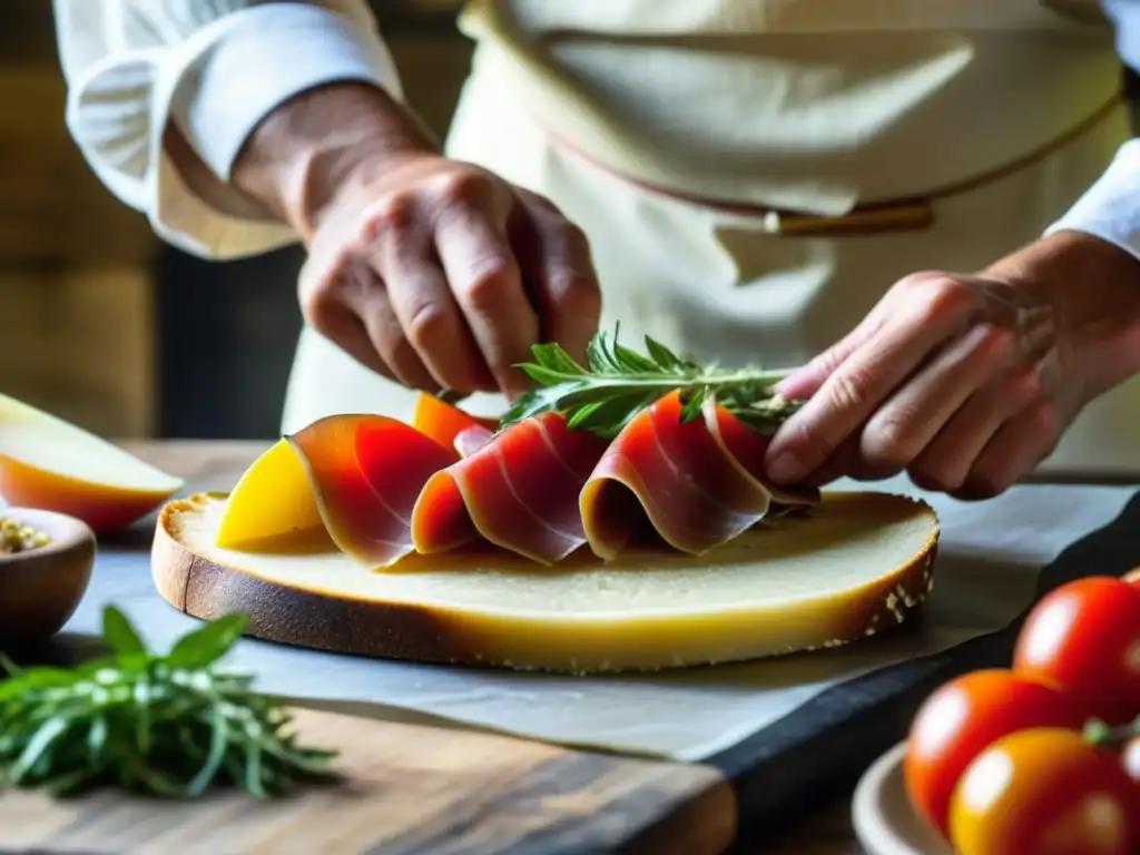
> The red tomato at (x=974, y=729): how long (millimeters)? Tell me briefly.
Around 43mm long.
> Give me the direct distance from the rosemary sprig at (x=641, y=387) to the round bread slice at (x=573, y=596). Report lengths in millimeters. Answer in a sentence.
The distance is about 116mm.
> Which has the lower depth value, the rosemary sprig at (x=641, y=387) or the red tomato at (x=974, y=729)? Answer in a sentence.
The red tomato is nearer.
> Guess how far the round bread slice at (x=573, y=596) is from the lens. Report lengths in millimeters. Tell me briefly.
Somewhere near 859mm.
> how long the round bread slice at (x=573, y=596) in real life
Report lengths in millimeters. Tell me briefly.
Roughly 260mm.
